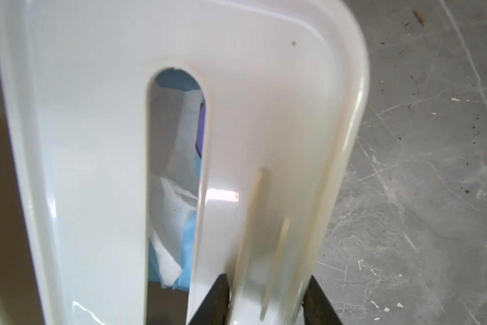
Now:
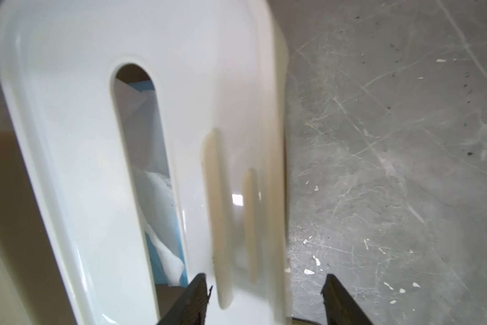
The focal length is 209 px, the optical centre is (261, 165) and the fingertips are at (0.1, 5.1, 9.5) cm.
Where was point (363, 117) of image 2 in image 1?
[374, 144]
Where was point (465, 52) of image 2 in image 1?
[479, 95]
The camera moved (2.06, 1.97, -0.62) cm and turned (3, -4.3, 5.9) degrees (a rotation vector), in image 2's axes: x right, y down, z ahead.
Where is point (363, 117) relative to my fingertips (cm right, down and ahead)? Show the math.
In image 1: (374, 144)
Lens distortion: small
With the camera's turn undone = (374, 144) rotated by (-3, 4.3, -5.9) degrees = (392, 142)
Parallax in x = 392 - 363 = 29 px
Pixels from centre = 392 - 261 = 131 px
Depth = (focal length × move right - pixels from centre × move ahead) / parallax = (209 × 2.06 - 131 × (-0.62)) / 29 = (430.54 - (-81.22)) / 29 = 511.76 / 29 = 17.6 cm
Right of the camera ≈ 8.7 cm
Down from the camera ≈ -3.8 cm
Offset = (right, down, depth) - fingertips = (8.7, -3.8, 17.6) - (0.1, 5.1, 9.5) = (8.6, -8.9, 8.1) cm
Between the fingers? no
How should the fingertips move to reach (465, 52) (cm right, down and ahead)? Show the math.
In image 1: (479, 95)
Lens distortion: small
With the camera's turn undone = (479, 95) rotated by (-3, 4.3, -5.9) degrees = (501, 77)
Parallax in x = 501 - 465 = 36 px
Pixels from centre = 501 - 261 = 240 px
Depth = (focal length × move right - pixels from centre × move ahead) / parallax = (209 × 2.06 - 240 × (-0.62)) / 36 = (430.54 - (-148.8)) / 36 = 579.34 / 36 = 16.1 cm
Right of the camera ≈ 15.8 cm
Down from the camera ≈ -8.2 cm
Offset = (right, down, depth) - fingertips = (15.8, -8.2, 16.1) - (0.1, 5.1, 9.5) = (15.7, -13.3, 6.6) cm
Between the fingers? no
